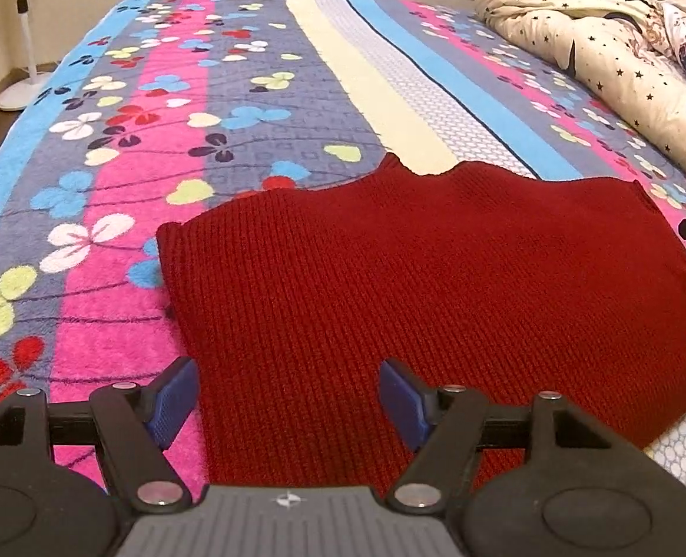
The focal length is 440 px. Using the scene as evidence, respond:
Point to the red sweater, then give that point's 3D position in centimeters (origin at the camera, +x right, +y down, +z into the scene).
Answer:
(422,278), at (5.4, 0.0, 29.6)

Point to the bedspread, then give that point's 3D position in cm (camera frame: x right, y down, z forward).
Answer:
(128, 161), at (-22.2, -12.2, 40.6)

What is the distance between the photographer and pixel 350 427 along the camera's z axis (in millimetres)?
219

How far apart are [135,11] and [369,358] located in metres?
1.16

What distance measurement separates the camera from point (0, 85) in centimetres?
144.1

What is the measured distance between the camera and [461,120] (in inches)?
24.30

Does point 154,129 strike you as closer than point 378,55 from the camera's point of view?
Yes

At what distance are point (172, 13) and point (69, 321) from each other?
1009 millimetres

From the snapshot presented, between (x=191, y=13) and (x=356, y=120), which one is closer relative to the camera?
(x=356, y=120)

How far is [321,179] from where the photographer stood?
1.433 feet

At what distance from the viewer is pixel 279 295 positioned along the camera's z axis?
0.27 meters

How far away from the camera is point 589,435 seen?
8.1 centimetres

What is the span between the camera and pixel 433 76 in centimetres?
76.2

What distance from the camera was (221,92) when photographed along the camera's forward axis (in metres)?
0.57

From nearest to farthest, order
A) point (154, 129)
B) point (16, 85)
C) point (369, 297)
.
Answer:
1. point (369, 297)
2. point (154, 129)
3. point (16, 85)

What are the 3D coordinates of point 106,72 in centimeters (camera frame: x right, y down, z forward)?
(-38.4, -34.1, 58.9)

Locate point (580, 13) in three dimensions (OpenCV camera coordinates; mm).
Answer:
(801, -832, 1074)

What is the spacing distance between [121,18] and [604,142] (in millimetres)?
1154

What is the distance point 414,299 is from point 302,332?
0.08 m
